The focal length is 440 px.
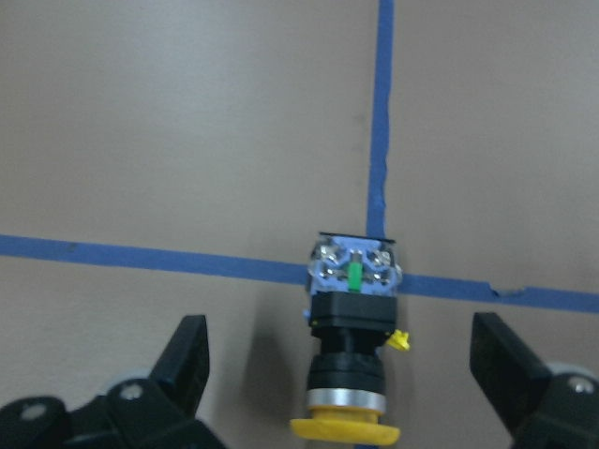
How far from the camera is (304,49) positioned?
0.258 m

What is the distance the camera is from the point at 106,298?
193 millimetres

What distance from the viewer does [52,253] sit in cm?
20.1

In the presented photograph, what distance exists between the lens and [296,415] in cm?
17.7

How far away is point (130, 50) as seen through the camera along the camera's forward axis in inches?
9.93

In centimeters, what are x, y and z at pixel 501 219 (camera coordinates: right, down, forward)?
(10.1, -0.2, 21.7)

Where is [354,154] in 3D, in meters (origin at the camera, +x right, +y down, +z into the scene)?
(0.029, -0.037, 0.229)

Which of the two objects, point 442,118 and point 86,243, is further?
point 442,118

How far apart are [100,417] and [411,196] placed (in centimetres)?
16.9

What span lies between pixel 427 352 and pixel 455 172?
0.094m

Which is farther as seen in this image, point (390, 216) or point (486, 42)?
point (486, 42)

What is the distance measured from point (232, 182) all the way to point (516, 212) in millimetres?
143

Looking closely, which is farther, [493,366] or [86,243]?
[86,243]

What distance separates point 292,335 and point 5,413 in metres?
0.113

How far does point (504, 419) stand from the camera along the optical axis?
0.387 feet

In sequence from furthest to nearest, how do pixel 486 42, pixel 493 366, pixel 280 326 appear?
pixel 486 42 → pixel 280 326 → pixel 493 366

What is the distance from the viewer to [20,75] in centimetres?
24.2

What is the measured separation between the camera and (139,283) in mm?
196

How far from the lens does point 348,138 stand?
0.233 metres

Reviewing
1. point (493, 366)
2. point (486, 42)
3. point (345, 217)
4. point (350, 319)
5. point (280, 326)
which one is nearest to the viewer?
point (493, 366)

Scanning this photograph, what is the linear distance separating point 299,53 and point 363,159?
79mm

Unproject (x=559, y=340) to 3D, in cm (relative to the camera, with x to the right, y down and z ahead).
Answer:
(11.5, 5.2, 19.3)

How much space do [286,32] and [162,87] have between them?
8.1cm
